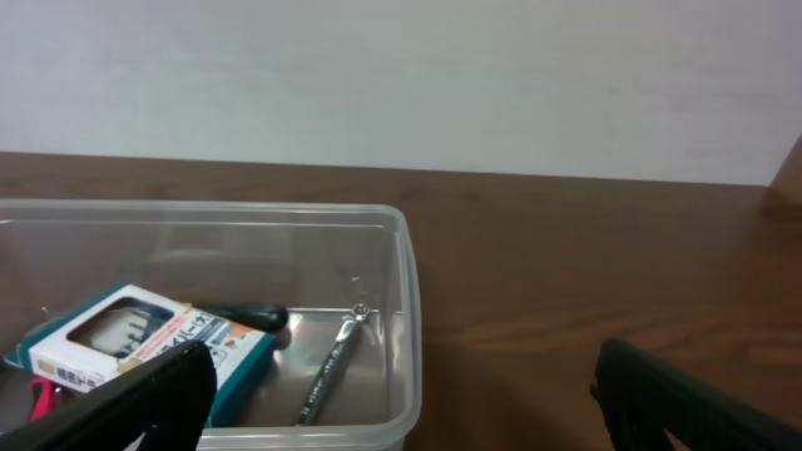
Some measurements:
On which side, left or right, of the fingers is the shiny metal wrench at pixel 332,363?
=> left
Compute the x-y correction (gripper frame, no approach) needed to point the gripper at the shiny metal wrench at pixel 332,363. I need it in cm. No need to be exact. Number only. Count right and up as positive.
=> -5, -15
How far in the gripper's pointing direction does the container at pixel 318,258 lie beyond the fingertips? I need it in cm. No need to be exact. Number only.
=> 21
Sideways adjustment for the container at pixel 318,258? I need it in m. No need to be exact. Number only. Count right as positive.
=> -0.06
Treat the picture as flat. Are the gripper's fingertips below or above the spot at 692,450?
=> above
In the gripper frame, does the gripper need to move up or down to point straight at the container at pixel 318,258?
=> down
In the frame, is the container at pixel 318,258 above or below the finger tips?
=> above
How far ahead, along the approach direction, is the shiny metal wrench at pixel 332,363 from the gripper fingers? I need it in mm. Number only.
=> 158
